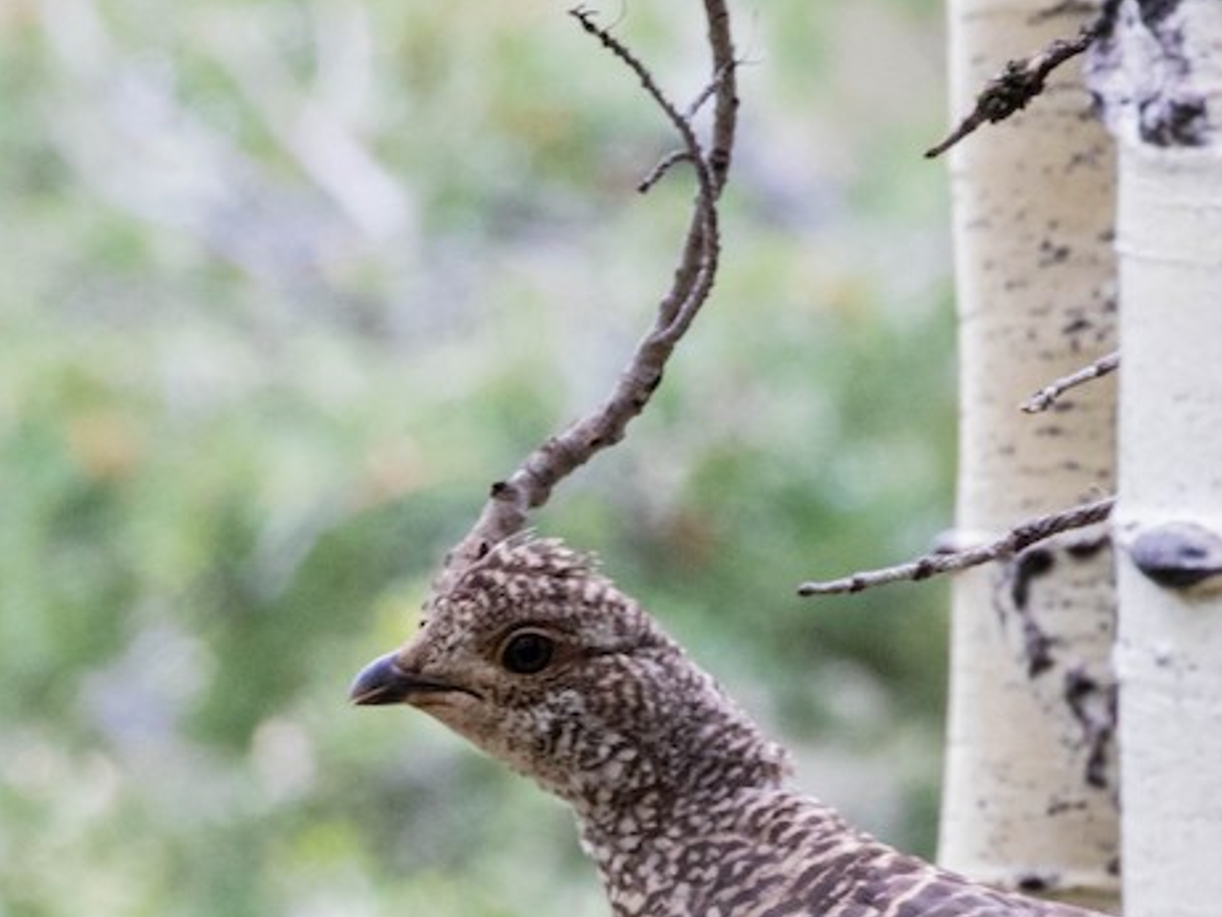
pixel <637, 751> farther than pixel <1202, 141> by ... 52.2 cm.
camera-to-dead branch at pixel <968, 555> distance ... 96.2 cm.
pixel <682, 738> z-depth ... 140.2 cm.
Distance (the dead branch at pixel <968, 555>, pixel <637, 751>) ... 44.1 cm.
est. distance pixel <1202, 141> to pixel <682, 738> ... 53.3 cm.
pixel <1154, 457> depth (from camera) ... 88.7 cm.
